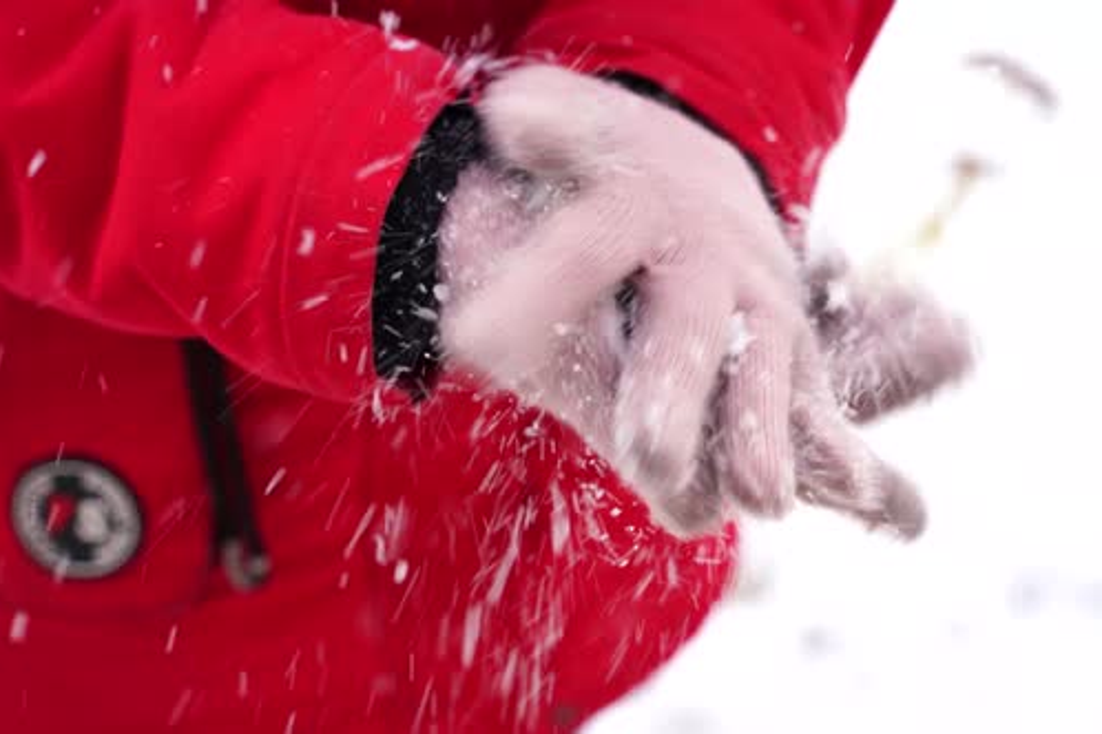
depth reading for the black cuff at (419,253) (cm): 60.2
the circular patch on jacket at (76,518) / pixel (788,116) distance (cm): 29.6
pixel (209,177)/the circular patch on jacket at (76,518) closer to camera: pixel (209,177)
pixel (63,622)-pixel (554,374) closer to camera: pixel (554,374)
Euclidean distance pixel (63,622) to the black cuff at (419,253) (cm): 27.0
